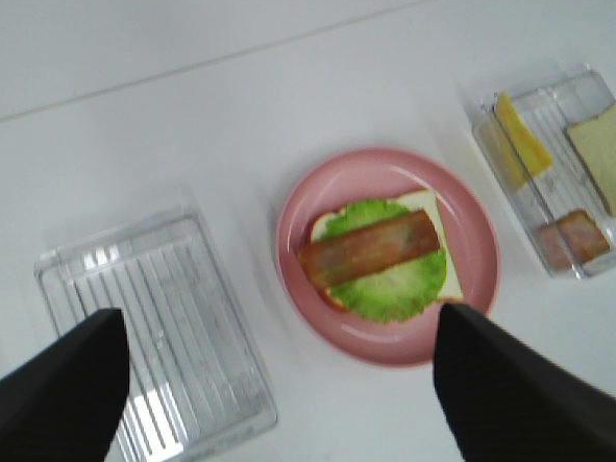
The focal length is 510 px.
forward TCP travel left to the plate @ (367,172): 38.0 cm.
the plate @ (367,172) lateral offset from the gripper axis: Right: 9.0 cm.
